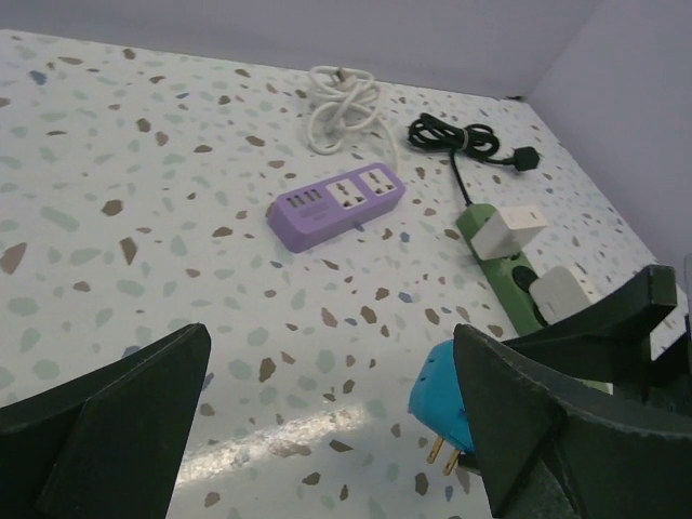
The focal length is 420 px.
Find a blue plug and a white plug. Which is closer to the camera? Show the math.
Blue plug: at (436, 402), depth ≈ 23.4 cm
White plug: at (510, 227), depth ≈ 41.3 cm
Compare the depths: 23.4 < 41.3
Answer: blue plug
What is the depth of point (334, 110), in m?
0.516
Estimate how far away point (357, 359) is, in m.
0.359
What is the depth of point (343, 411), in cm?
32.8
